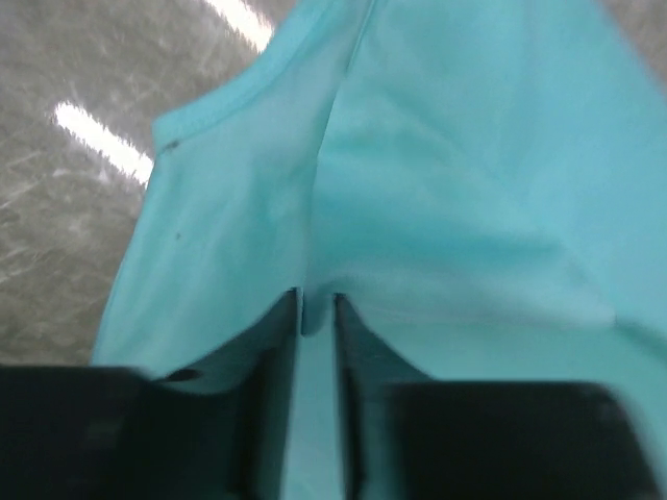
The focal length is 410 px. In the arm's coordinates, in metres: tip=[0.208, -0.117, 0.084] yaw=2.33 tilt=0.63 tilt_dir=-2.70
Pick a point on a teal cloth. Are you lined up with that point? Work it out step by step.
Teal cloth: at (443, 161)
Where the gripper would land if it went straight down: (293, 249)
Gap right in the image ~ 0.078 m
Gap up in the image ~ 0.044 m
Image right, in the arm's axes = (cos(yaw), sin(yaw)) = (cos(2.33), sin(2.33)) = (-0.688, 0.725)
Image up, in the arm's axes = (-sin(yaw), cos(yaw)) = (-0.725, -0.688)
Move = gap right * image right + gap up * image up = 0.078 * (-0.688, 0.725) + 0.044 * (-0.725, -0.688) = (-0.086, 0.026) m
Goal = tip + move = (0.208, -0.117) + (-0.086, 0.026) = (0.122, -0.091) m
Distance to move = sqrt((-0.086)**2 + 0.026**2) = 0.090 m
Lined up (within 0.02 m)? 0.090 >= 0.02, so no
